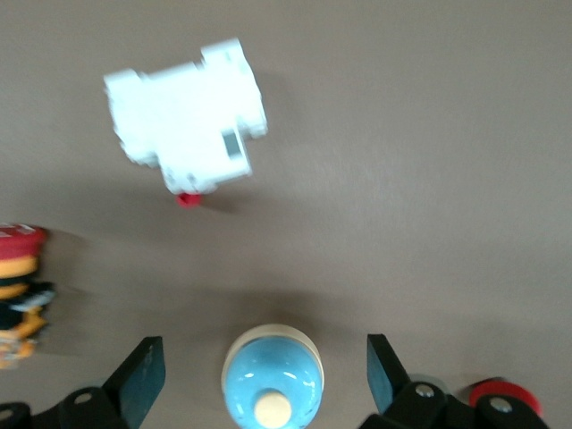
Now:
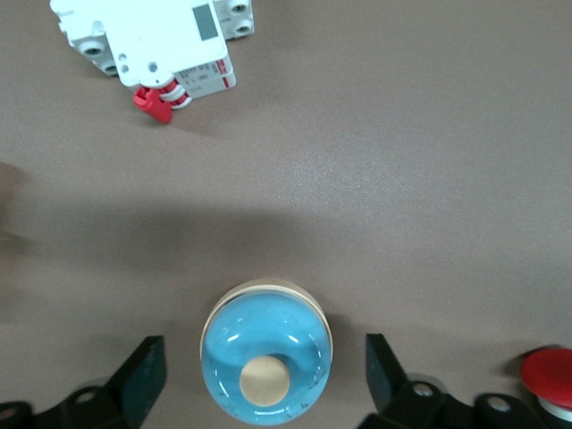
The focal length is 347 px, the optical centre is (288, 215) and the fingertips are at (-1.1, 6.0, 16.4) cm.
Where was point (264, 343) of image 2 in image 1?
[271, 380]
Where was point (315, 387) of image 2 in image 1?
[310, 413]
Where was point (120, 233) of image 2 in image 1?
[159, 288]
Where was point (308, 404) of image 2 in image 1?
[304, 425]
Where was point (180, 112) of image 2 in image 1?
[209, 196]
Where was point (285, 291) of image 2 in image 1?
[288, 337]
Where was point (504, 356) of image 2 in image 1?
[458, 386]
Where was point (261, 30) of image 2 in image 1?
[273, 128]
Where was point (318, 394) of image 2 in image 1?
[311, 418]
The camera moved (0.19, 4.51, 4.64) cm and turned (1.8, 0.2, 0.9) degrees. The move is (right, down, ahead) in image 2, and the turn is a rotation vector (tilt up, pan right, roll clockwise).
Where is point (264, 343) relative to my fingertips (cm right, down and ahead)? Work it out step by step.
Match in image 1: (271, 380)
Lens distortion: small
With the camera's turn undone = (271, 380) rotated by (-1.8, -0.2, -0.9) degrees = (272, 394)
Disparity in y = 394 - 343 = 51 px
Pixels from centre = 394 - 215 = 179 px
Depth = (focal length * move down - pixels from centre * move ahead) / disparity = (347 * 4.51 - 179 * 4.64) / 51 = (1564.97 - 830.56) / 51 = 734.41 / 51 = 14.4 cm
Right of the camera = (x - centre x) * depth / focal length = (264 - 288) * 14.4 / 347 = -1.0 cm
Down from the camera = (y - centre y) * depth / focal length = (343 - 215) * 14.4 / 347 = 5.3 cm
Offset = (right, down, depth) - fingertips = (-1.0, 5.3, 14.4) - (-1.1, 6.0, 16.4) = (0.1, -0.7, -2.0) cm
Would closing now pinch that exact spot? yes
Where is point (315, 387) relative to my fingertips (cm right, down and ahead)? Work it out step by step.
Match in image 1: (310, 413)
Lens distortion: small
With the camera's turn undone = (310, 413) rotated by (-1.8, -0.2, -0.9) degrees = (312, 427)
Disparity in y = 427 - 387 = 40 px
Pixels from centre = 427 - 215 = 212 px
Depth = (focal length * move down - pixels from centre * move ahead) / disparity = (347 * 4.51 - 212 * 4.64) / 40 = (1564.97 - 983.68) / 40 = 581.29 / 40 = 14.5 cm
Right of the camera = (x - centre x) * depth / focal length = (315 - 288) * 14.5 / 347 = 1.1 cm
Down from the camera = (y - centre y) * depth / focal length = (387 - 215) * 14.5 / 347 = 7.2 cm
Offset = (right, down, depth) - fingertips = (1.1, 7.2, 14.5) - (-1.1, 6.0, 16.4) = (2.2, 1.2, -1.9) cm
Would closing now pinch that exact spot? maybe
